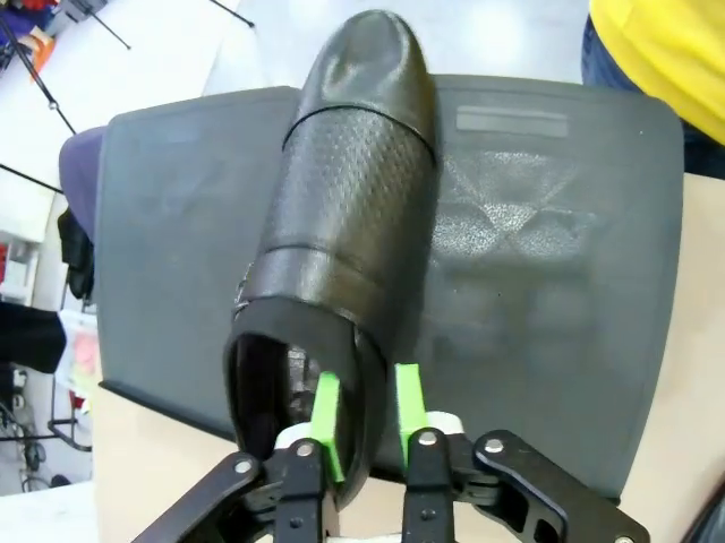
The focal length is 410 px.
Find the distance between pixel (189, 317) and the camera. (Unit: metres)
about 0.284 m
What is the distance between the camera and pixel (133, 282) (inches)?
about 11.9 in
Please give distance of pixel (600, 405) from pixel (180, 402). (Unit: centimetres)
about 29.9 cm
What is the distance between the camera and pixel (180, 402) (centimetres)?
about 29.5 cm
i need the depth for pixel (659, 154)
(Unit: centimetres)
about 18.4 cm
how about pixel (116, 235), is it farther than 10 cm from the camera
yep
